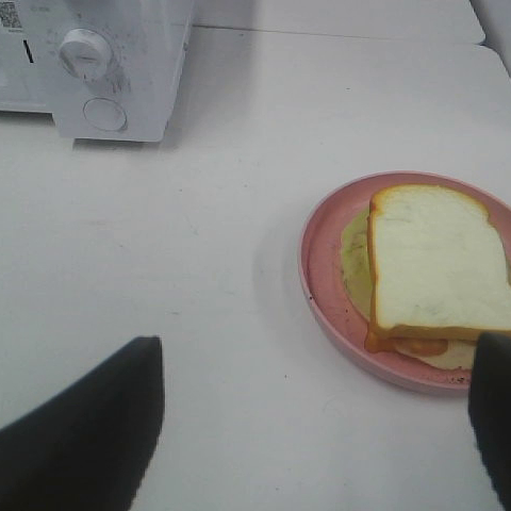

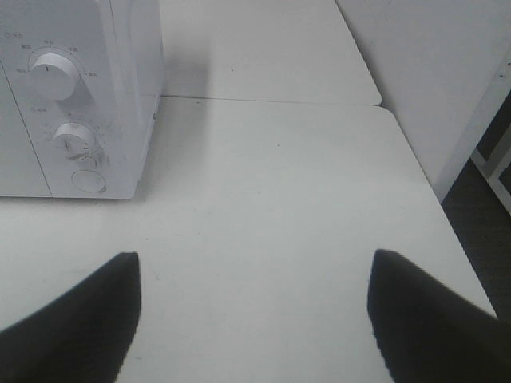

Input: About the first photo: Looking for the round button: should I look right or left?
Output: Left.
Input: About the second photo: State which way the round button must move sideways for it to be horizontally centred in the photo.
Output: Right.
